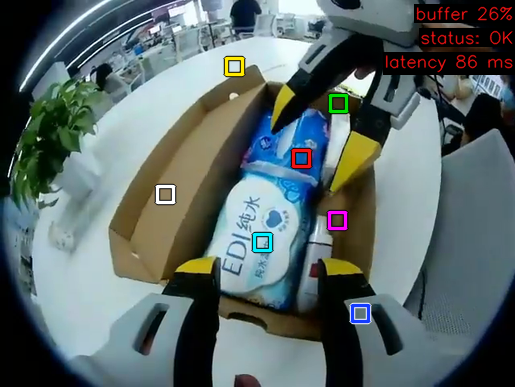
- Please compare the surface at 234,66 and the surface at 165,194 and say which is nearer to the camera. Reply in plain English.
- The surface at 165,194 is closer.
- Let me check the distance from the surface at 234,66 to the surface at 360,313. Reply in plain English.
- Looks like 26.8in.
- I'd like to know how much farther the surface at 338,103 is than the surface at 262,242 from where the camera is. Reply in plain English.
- Depth difference is 3.2in.
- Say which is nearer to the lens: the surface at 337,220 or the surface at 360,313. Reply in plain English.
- The surface at 360,313.
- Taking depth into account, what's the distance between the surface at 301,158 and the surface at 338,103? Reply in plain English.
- Estimated: 4.7in.
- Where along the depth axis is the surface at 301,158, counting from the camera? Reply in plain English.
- 7.6in or so.
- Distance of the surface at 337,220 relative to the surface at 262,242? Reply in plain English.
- Around 4.4in, point to point.
